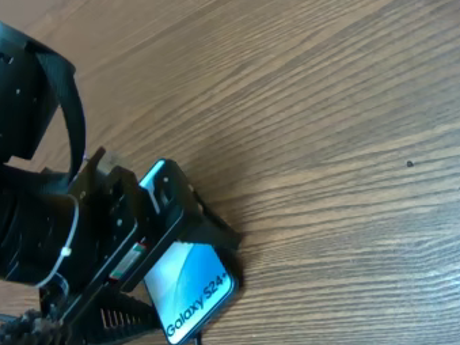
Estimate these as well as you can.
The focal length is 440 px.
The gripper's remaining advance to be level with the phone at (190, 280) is 20.5 centimetres.
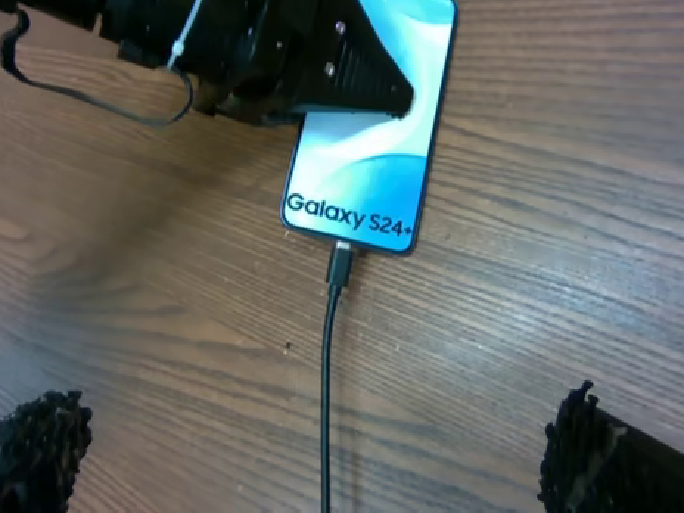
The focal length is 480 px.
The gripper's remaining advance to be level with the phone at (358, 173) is 19.5 centimetres.
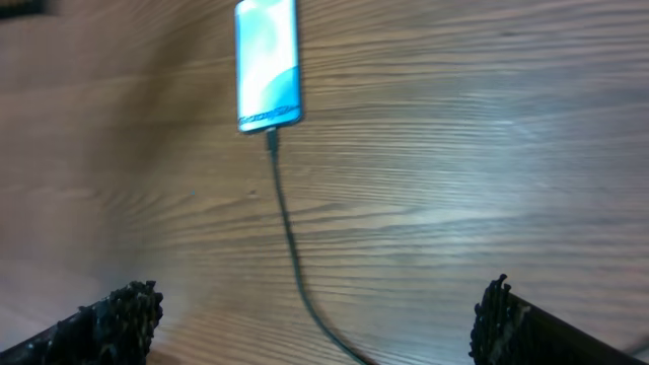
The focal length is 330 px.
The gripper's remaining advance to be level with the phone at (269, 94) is 27.6 centimetres.
